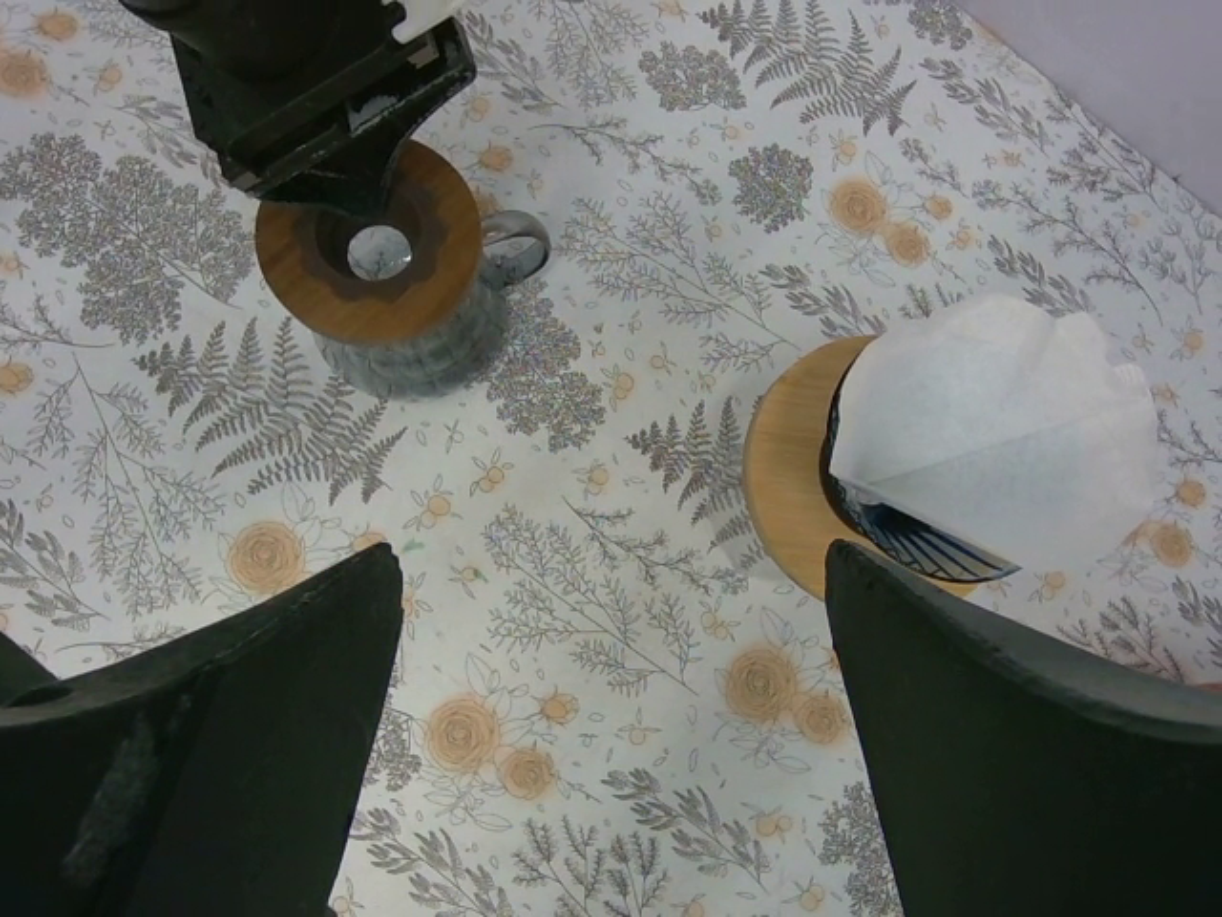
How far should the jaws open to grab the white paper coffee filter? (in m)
0.110 metres
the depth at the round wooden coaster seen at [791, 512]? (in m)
0.305 metres
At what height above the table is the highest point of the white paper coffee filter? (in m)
0.222 metres
